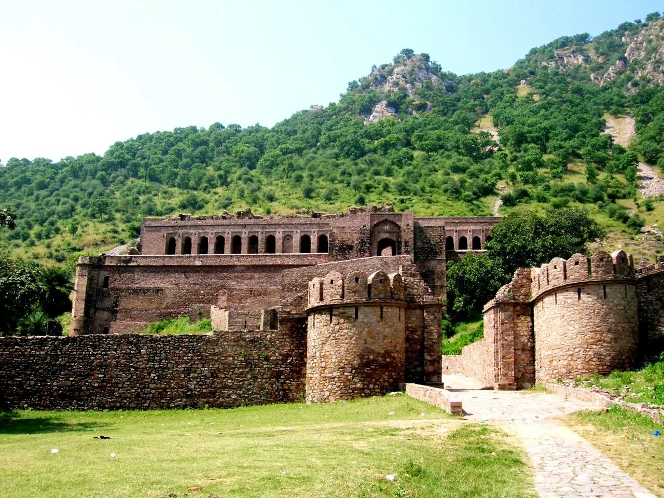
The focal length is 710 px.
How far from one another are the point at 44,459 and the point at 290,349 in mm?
11247

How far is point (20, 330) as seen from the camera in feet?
134

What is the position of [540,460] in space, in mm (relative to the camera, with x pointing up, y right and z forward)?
(-3524, 3472, 11898)

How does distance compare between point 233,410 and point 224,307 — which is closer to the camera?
point 233,410

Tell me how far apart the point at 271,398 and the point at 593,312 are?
10.2 metres

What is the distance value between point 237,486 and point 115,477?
1971mm

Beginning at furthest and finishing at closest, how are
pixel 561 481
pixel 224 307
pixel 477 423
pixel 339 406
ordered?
pixel 224 307 → pixel 339 406 → pixel 477 423 → pixel 561 481

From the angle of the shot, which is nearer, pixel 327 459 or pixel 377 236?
pixel 327 459

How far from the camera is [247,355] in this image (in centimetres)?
2319

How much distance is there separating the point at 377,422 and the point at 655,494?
688 centimetres

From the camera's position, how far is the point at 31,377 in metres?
23.4

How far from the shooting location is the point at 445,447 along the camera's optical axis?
12.7m

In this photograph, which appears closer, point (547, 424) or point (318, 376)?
point (547, 424)

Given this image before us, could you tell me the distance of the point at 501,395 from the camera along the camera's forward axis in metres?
20.7

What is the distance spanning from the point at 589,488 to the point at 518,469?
129 cm

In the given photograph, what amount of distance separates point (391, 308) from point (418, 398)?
3.10 meters

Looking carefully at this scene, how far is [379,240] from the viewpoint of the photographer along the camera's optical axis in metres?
51.8

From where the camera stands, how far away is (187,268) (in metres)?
51.4

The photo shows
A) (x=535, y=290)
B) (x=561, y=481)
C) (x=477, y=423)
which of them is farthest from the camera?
(x=535, y=290)

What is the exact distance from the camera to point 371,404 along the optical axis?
1909cm

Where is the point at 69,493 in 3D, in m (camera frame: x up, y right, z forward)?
(-3.39, -3.63, 9.89)

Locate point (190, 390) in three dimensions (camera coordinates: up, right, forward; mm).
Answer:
(-4549, -4549, 22969)

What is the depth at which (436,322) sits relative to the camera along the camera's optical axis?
22.0m
